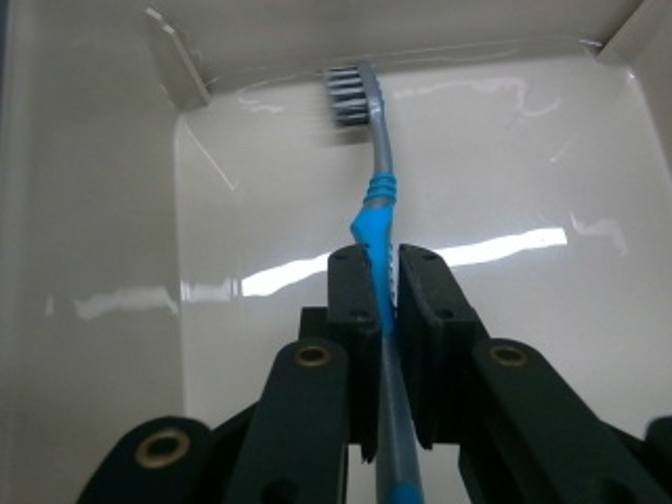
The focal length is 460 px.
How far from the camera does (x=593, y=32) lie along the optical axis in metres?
0.16

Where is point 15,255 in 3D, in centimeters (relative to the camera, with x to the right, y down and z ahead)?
(-5.8, 0.1, 8.4)

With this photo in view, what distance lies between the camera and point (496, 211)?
0.16 m

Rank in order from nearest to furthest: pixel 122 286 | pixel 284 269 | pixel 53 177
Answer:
pixel 53 177
pixel 122 286
pixel 284 269

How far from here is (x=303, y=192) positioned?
15.9 centimetres

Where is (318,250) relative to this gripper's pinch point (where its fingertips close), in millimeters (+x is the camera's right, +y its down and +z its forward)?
(-18, -8, 41)

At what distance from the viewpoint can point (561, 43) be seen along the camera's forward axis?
6.62 inches

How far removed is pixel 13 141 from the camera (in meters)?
0.09

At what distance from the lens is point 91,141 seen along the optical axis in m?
0.11

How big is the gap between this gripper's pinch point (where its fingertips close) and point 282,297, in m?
0.05

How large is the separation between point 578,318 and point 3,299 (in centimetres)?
15.3

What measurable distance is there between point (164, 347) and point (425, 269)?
0.09 m

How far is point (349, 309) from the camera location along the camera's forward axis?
77 mm

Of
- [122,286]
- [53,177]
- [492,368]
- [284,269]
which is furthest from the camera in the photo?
[284,269]

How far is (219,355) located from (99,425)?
54mm

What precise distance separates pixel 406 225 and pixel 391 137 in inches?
1.31

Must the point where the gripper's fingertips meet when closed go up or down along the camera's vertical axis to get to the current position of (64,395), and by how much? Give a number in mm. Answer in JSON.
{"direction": "down", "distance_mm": 21}

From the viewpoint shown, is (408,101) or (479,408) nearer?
(479,408)

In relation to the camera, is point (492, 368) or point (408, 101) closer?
point (492, 368)

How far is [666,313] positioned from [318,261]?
11.6 centimetres

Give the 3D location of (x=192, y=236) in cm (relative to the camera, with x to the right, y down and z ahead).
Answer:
(-4.9, -0.5, 15.7)

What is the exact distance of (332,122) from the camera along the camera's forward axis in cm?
16.5

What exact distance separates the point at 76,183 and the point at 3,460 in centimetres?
5.8

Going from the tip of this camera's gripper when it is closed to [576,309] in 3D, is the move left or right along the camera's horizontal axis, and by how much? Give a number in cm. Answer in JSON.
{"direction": "right", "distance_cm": 6.7}

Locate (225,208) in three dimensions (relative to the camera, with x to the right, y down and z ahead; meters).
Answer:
(-0.038, -0.015, 0.159)

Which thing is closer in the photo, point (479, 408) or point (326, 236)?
point (479, 408)

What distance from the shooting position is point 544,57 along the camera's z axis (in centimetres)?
17.0
